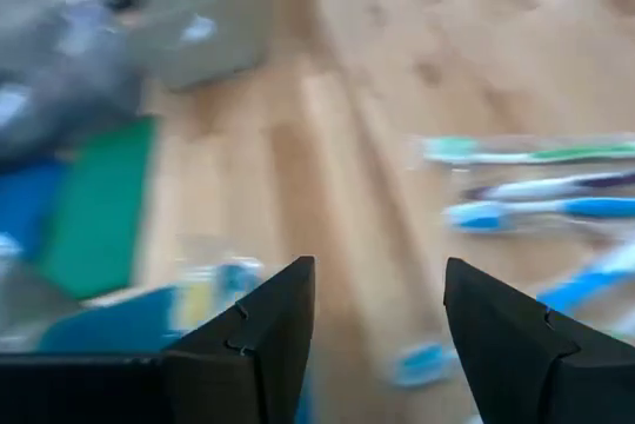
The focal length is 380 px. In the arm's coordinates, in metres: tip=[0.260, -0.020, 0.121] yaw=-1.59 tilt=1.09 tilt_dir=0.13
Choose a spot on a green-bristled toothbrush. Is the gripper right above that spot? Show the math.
Green-bristled toothbrush: pixel (454, 151)
Going straight down, the gripper lands at: (435, 397)
Error right in the picture: about 0.040 m
Error up in the picture: about 0.163 m
Picture right, in the arm's axes = (cos(yaw), sin(yaw)) = (cos(-1.59), sin(-1.59)) = (-0.019, -1.000)
Picture up, in the arm's axes = (-sin(yaw), cos(yaw)) = (1.000, -0.019)
Move = error right * picture right + error up * picture up = 0.040 * (-0.019, -1.000) + 0.163 * (1.000, -0.019) = (0.162, -0.043) m
Target = tip + move = (0.260, -0.020) + (0.162, -0.043) = (0.422, -0.063) m
Length of the move = sqrt(0.162^2 + (-0.043)^2) = 0.168 m
Lined up (within 0.02 m)? 0.168 >= 0.02, so no
